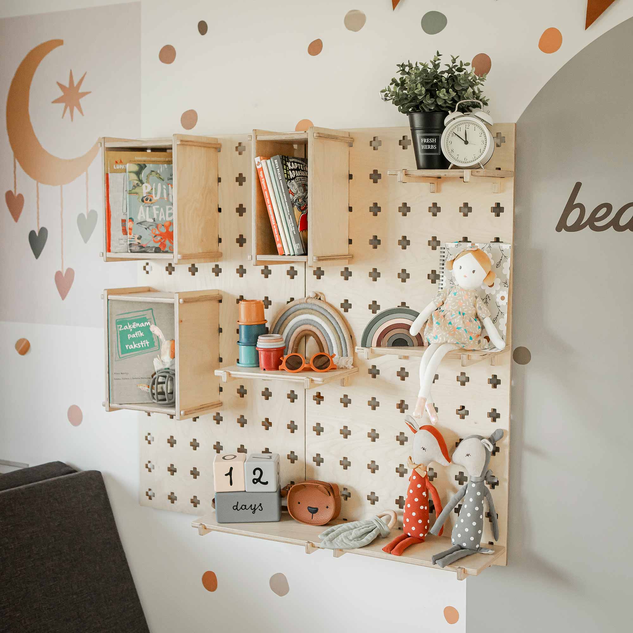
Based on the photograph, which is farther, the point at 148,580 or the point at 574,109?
the point at 148,580

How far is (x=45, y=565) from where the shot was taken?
197 centimetres

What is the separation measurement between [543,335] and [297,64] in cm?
98

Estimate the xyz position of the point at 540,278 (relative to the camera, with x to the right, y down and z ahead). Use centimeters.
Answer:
(55, -9, 166)

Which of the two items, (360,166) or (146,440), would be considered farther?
(146,440)

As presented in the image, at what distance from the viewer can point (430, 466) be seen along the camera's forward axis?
1.79m

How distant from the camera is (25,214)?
7.54 ft

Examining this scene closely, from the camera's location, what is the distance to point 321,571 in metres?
1.97

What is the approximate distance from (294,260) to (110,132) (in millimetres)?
856

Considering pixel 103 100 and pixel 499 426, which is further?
pixel 103 100

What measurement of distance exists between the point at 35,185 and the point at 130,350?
2.40 ft

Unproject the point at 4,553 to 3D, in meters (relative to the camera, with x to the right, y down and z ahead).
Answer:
(-0.88, 0.67, 1.90)

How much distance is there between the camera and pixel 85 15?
214cm

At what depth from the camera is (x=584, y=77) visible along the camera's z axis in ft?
5.17

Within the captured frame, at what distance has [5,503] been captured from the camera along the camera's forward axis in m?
1.95

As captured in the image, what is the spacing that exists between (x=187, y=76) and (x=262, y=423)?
1050 millimetres

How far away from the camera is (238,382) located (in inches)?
78.6

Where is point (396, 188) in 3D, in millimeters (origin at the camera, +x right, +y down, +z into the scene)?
(210, -334, 1763)

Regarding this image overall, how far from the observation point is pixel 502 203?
1.66 metres

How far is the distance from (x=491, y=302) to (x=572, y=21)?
681mm

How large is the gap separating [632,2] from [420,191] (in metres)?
0.63
